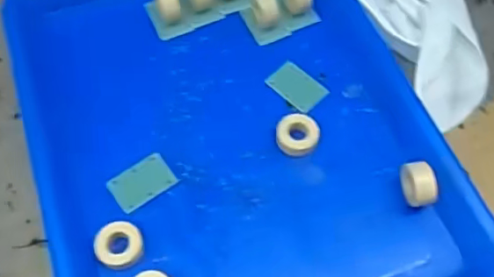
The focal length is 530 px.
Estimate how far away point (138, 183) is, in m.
0.345
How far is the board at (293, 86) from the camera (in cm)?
38.5
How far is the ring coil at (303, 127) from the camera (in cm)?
36.2
